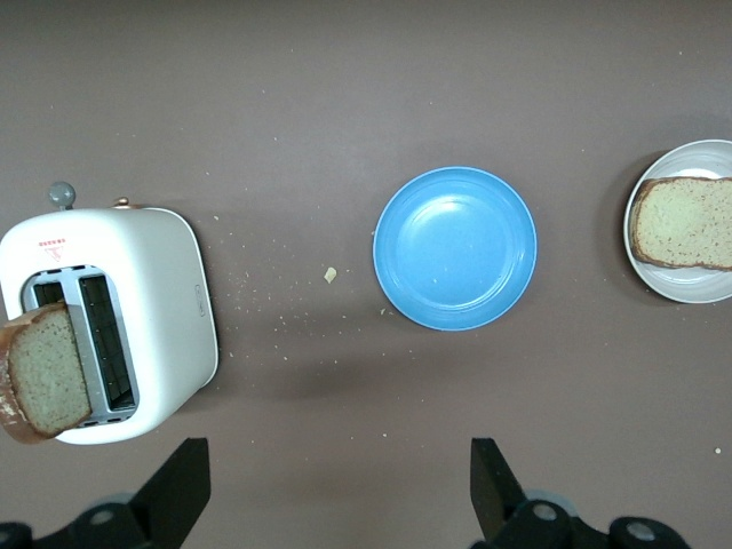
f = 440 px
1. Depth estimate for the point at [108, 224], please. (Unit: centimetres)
39.5 cm or so.
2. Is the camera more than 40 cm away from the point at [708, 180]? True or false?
true
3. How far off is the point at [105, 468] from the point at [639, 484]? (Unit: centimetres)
About 72.6 cm.
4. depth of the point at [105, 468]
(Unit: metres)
Somewhere near 0.590 m.
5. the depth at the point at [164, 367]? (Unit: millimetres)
About 420 mm from the camera.
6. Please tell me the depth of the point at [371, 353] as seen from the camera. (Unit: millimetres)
Close to 574 mm.
